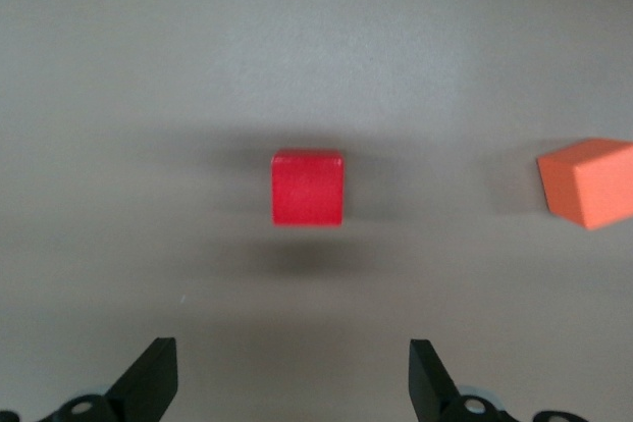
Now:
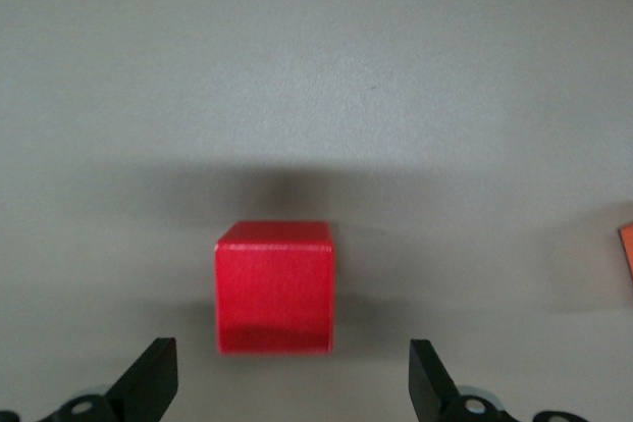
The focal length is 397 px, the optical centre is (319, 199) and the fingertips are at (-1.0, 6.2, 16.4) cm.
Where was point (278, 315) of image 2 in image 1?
[310, 204]
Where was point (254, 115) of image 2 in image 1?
[291, 77]
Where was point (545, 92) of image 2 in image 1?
[489, 62]
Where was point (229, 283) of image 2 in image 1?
[280, 184]
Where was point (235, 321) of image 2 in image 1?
[284, 208]
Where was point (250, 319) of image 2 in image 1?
[292, 207]
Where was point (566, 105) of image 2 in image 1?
[503, 72]
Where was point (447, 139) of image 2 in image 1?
[421, 94]
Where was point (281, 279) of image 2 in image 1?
[312, 181]
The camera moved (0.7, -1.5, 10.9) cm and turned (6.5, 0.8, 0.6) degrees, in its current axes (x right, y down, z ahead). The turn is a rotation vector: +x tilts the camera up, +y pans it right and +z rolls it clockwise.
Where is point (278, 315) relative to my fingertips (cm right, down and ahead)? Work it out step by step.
Same point in image 1: (310, 204)
Lens distortion: small
Without the rotation = (310, 204) rotated by (-6.5, -0.8, -0.6) degrees = (305, 249)
Shift in y = 249 - 315 = -66 px
Pixels from centre = 249 - 199 = 50 px
Depth = (focal length * move down - pixels from centre * move ahead) / shift = (397 * (-1.5) - 50 * 10.9) / (-66) = (-595.5 - 545) / (-66) = -1140.5 / (-66) = 17.3 cm
Right of the camera = (x - centre x) * depth / focal length = (278 - 319) * 17.3 / 397 = -1.8 cm
Down from the camera = (y - centre y) * depth / focal length = (315 - 199) * 17.3 / 397 = 5.1 cm
Offset = (right, down, depth) - fingertips = (-1.8, 5.1, 17.3) - (-1.0, 6.2, 16.4) = (-0.8, -1.1, 0.9) cm
Would the fingertips close on that exact spot? maybe
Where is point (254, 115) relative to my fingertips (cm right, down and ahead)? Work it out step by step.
Same point in image 1: (291, 77)
Lens distortion: small
Without the rotation = (291, 77) rotated by (-6.5, -0.8, -0.6) degrees = (285, 125)
Shift in x = 285 - 254 = 31 px
Pixels from centre = 285 - 319 = -34 px
Depth = (focal length * move right - pixels from centre * move ahead) / shift = (397 * 0.7 - (-34) * 10.9) / 31 = (277.9 - (-370.6)) / 31 = 648.5 / 31 = 20.9 cm
Right of the camera = (x - centre x) * depth / focal length = (254 - 319) * 20.9 / 397 = -3.4 cm
Down from the camera = (y - centre y) * depth / focal length = (115 - 199) * 20.9 / 397 = -4.4 cm
Offset = (right, down, depth) - fingertips = (-3.4, -4.4, 20.9) - (-1.0, 6.2, 16.4) = (-2.4, -10.6, 4.5) cm
Would the fingertips close on that exact spot? no
